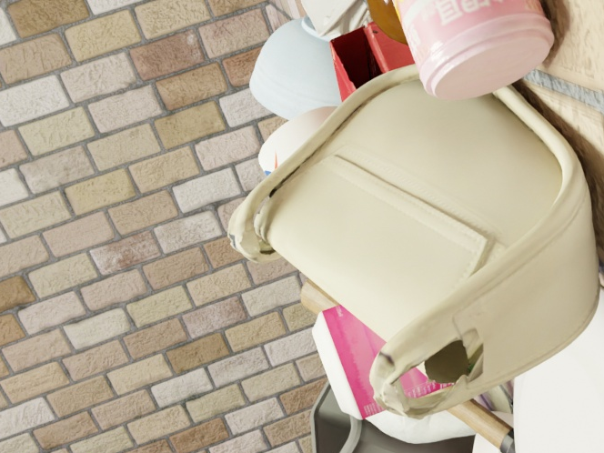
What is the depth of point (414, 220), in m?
0.408
